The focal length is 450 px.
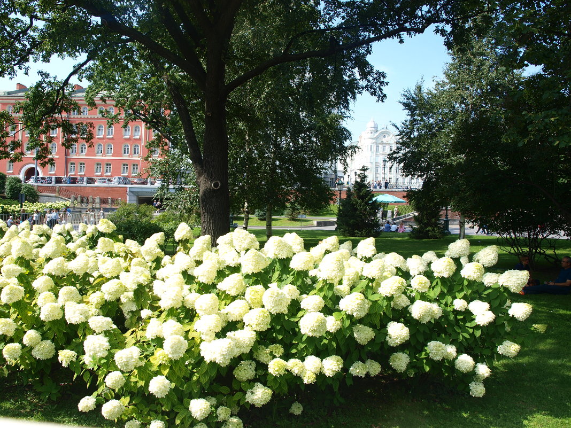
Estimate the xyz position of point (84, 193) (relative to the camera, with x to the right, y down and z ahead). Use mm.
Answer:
(-27421, -2768, 60906)

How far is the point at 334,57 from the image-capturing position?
36.5 ft

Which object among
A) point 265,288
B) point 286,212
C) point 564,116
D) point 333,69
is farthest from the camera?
point 286,212

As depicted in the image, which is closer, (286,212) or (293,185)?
(293,185)

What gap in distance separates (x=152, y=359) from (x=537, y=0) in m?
10.0

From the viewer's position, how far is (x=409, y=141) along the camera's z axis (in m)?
27.2

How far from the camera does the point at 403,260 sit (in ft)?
14.7

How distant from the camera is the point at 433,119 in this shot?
26.2 meters

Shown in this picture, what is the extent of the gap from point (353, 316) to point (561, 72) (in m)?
6.76

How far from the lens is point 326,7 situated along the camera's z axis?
11.4 m

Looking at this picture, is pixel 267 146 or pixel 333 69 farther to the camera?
pixel 267 146

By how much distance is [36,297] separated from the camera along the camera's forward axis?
455 centimetres

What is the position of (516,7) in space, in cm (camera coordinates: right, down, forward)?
(456, -409, 884)

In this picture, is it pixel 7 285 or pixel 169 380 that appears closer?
pixel 169 380

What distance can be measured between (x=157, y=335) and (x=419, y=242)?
22691 millimetres

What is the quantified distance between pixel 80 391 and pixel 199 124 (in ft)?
41.2

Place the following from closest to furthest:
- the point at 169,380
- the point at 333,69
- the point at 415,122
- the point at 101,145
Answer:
the point at 169,380, the point at 333,69, the point at 415,122, the point at 101,145

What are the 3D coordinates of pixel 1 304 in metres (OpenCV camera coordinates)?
(-2.83, 0.90, 4.46)

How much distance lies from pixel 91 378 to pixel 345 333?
246 centimetres

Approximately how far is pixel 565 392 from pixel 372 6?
8.47m

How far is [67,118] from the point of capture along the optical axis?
13664mm

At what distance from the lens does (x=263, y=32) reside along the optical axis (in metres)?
16.4

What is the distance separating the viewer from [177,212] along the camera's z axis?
64.1 ft
